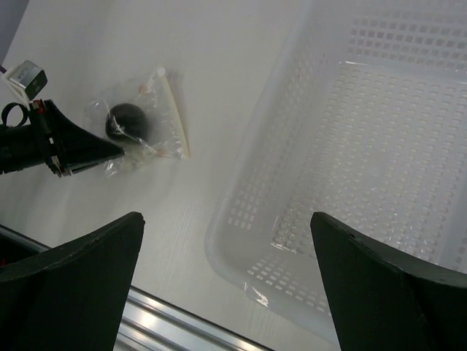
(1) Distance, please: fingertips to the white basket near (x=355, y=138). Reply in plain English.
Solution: The distance separating the white basket from the fingertips is 0.278 metres.
